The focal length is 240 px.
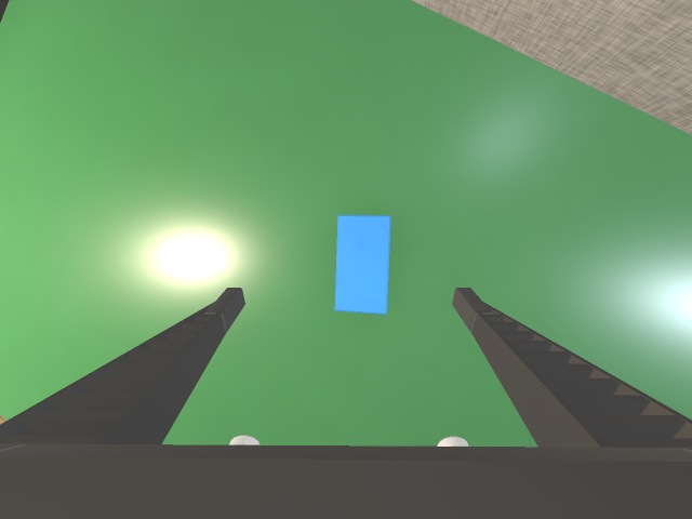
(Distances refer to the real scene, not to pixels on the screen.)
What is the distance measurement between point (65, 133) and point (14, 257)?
0.537 ft

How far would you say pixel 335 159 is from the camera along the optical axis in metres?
0.231

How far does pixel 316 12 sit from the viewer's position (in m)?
0.229

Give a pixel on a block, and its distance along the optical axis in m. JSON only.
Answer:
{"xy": [362, 263], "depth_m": 0.205}

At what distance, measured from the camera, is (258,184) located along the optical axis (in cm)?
24.4

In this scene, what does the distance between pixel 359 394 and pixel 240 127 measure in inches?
11.34

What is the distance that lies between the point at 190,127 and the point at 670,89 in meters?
0.751

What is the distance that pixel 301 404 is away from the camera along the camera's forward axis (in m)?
0.245

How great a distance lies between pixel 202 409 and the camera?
0.861ft

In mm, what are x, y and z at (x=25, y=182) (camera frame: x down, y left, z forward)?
(-91, 379, 289)

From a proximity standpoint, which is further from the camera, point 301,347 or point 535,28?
point 535,28

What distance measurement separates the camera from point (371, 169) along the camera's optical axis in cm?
22.6

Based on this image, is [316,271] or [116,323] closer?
[316,271]

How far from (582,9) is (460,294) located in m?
0.599

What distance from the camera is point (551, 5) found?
0.407m

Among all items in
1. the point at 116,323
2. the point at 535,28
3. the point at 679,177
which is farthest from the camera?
the point at 535,28

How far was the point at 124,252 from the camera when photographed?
27.1cm

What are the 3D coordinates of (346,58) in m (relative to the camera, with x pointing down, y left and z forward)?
(-0.186, -0.001, 0.227)
